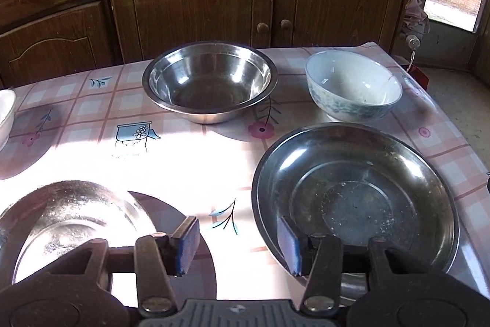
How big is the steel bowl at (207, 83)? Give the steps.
Real span ≈ 16.5 cm
Edge pixels: (142, 82), (276, 82)
Span in pixels = 276 − 142 = 134 px
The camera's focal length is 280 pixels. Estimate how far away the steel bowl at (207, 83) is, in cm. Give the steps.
Distance from the camera = focal length × real span / span in pixels = 280 × 16.5 / 134 = 34.5 cm
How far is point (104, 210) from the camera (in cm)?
23.4
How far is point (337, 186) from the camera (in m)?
0.275
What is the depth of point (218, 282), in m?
0.210
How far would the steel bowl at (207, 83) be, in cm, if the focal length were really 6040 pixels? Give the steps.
Distance from the camera = focal length × real span / span in pixels = 6040 × 16.5 / 134 = 743.7 cm
